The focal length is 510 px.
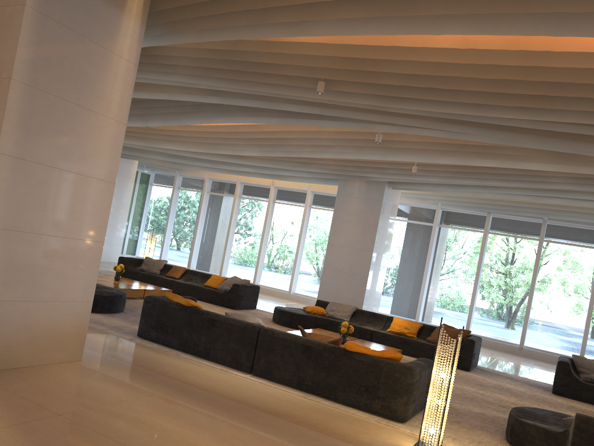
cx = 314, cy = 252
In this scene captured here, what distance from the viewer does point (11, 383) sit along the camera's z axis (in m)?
4.32

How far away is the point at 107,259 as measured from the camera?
17.4 metres

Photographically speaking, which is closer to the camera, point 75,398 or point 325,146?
point 75,398

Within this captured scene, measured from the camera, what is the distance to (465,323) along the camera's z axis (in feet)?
45.8

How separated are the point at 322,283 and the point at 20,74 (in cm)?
937

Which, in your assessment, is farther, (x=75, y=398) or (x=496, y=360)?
(x=496, y=360)

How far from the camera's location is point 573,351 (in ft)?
41.9

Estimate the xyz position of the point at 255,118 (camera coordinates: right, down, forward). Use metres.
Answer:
(-0.99, -2.24, 8.58)

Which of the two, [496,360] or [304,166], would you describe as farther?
[304,166]

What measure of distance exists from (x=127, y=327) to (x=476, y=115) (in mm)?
5520

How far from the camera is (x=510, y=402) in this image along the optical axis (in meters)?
7.23

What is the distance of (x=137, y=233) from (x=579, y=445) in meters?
17.3

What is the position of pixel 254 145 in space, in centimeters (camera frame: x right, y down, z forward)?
(-135, -239, 1150)

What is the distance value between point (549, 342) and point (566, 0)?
1098cm

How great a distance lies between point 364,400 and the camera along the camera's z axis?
537 cm

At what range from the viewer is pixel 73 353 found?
5.26 meters

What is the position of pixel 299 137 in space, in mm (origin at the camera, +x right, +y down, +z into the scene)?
(-300, -2272, 10142)

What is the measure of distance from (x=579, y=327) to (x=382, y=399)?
31.2ft

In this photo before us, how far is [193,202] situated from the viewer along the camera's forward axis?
1849cm

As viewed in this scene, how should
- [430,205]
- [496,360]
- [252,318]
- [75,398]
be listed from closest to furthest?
[75,398] < [252,318] < [496,360] < [430,205]

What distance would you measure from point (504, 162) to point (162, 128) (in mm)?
8019

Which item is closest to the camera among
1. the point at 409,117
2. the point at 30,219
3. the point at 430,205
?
the point at 30,219

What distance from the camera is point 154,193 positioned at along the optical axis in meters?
19.4
